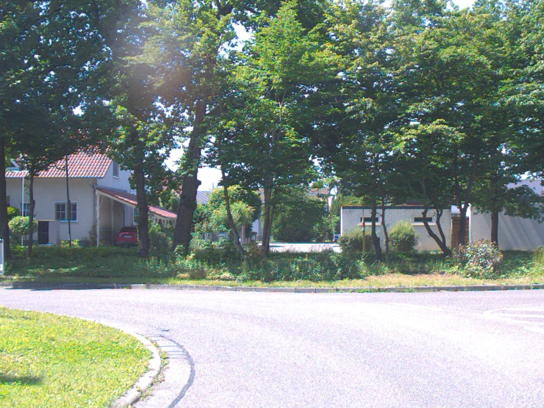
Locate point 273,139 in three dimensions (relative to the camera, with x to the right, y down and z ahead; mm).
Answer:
(45, -2170, 24952)

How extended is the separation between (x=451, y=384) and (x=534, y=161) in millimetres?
18940

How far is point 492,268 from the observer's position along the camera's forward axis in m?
18.9

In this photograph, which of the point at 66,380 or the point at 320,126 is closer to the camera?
the point at 66,380

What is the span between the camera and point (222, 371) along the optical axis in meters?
7.25

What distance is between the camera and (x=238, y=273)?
19279 mm

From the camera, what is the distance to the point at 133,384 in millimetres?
6370

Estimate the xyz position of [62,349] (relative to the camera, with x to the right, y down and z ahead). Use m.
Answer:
(-2.25, 1.49, 7.61)

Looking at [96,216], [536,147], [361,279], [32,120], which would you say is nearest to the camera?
[361,279]

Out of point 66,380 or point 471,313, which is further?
point 471,313

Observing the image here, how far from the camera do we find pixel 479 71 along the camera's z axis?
1008 inches

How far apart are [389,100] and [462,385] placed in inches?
646

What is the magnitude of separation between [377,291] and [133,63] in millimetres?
8881

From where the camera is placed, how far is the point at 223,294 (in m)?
16.4

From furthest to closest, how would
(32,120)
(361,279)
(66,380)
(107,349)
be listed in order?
(32,120)
(361,279)
(107,349)
(66,380)

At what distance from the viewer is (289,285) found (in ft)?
57.8

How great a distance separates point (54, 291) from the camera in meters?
17.8

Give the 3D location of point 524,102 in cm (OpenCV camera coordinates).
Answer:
(786, -302, 2177)

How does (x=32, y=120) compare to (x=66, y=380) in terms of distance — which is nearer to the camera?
(x=66, y=380)

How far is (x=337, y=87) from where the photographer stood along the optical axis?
22906 millimetres

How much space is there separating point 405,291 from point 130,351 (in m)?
10.5

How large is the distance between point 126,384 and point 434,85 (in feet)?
76.6

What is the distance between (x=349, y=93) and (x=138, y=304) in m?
14.0
